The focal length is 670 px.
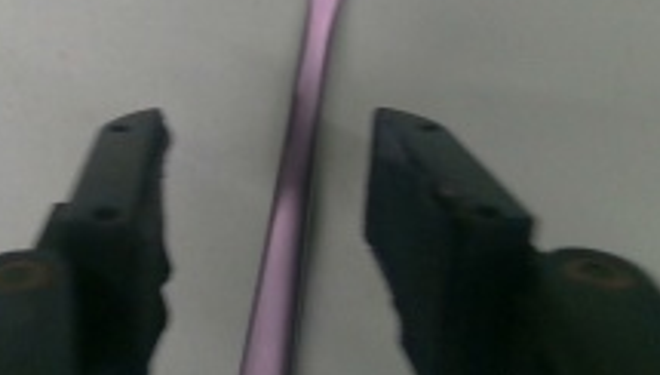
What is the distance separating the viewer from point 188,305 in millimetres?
142

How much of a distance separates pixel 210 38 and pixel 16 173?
5.3 cm

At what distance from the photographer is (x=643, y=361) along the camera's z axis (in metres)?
0.062

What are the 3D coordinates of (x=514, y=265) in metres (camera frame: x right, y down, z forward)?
(0.019, 0.008, 0.075)

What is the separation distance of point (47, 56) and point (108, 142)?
0.053 m

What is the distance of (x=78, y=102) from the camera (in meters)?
0.131

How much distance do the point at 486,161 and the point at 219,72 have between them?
5.2 cm

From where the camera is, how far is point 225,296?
141 millimetres

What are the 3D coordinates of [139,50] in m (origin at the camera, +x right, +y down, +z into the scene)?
(-0.038, -0.027, 0.128)

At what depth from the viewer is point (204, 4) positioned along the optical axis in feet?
0.408

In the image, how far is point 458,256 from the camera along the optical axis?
0.074m

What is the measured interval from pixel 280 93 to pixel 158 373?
68 millimetres

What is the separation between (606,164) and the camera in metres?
0.128

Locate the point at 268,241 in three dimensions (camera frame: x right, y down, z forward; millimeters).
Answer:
(-13, 11, 135)

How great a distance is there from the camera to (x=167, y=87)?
0.129m

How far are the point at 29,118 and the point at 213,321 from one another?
5.8 cm

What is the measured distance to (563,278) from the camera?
0.073m
